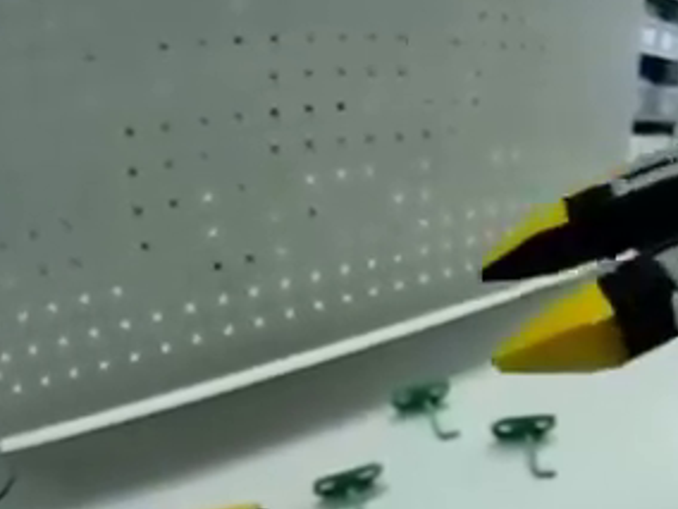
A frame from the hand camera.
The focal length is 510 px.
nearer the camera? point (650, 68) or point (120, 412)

point (120, 412)

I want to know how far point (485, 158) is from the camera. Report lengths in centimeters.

43.5

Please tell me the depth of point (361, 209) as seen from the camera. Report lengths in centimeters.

40.0

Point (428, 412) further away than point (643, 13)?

No.

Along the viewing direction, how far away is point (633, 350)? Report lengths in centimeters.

14.3

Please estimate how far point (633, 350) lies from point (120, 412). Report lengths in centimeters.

36.8

